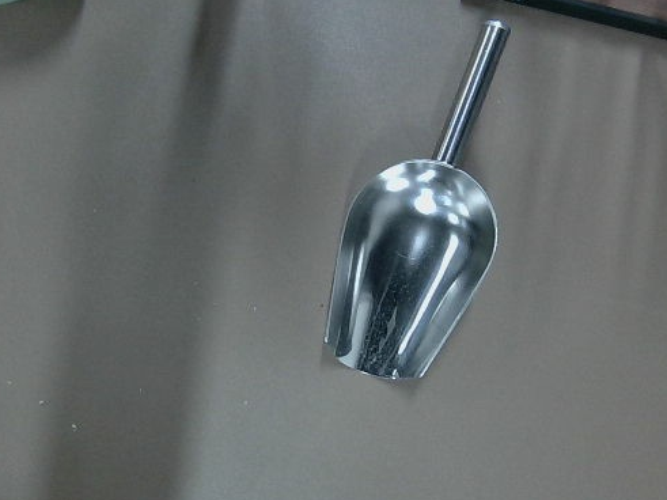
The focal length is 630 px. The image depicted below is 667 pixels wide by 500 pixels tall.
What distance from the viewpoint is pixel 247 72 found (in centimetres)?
43.8

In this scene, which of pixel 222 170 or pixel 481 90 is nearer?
pixel 481 90

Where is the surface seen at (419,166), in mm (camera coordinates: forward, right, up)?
(396, 54, 52)

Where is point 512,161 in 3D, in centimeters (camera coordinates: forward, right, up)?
(44.7, 12.7, 6.3)

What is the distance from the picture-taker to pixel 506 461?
43.0 cm

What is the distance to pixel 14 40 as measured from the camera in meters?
0.43

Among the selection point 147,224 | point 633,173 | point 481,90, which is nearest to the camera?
point 481,90

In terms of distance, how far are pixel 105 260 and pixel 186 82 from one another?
133 mm

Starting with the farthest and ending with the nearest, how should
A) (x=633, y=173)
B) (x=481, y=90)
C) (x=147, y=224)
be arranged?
(x=633, y=173), (x=147, y=224), (x=481, y=90)

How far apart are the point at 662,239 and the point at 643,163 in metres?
0.06

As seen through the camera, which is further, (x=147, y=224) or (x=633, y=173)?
(x=633, y=173)

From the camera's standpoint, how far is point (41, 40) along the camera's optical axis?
0.43 m

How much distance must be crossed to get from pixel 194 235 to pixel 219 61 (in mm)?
121

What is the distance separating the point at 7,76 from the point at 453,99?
11.95 inches

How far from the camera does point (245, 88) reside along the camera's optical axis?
437mm

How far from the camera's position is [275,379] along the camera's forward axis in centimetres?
42.3

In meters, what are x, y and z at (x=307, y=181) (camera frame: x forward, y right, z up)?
(0.435, -0.018, 0.047)

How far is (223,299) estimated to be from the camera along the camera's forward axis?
1.393 feet

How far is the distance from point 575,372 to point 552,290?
60 millimetres

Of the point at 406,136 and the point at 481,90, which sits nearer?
the point at 481,90

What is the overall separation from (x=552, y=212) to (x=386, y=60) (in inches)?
6.24

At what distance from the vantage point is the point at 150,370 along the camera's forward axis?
1.369 feet

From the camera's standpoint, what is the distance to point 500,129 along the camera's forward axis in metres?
0.45
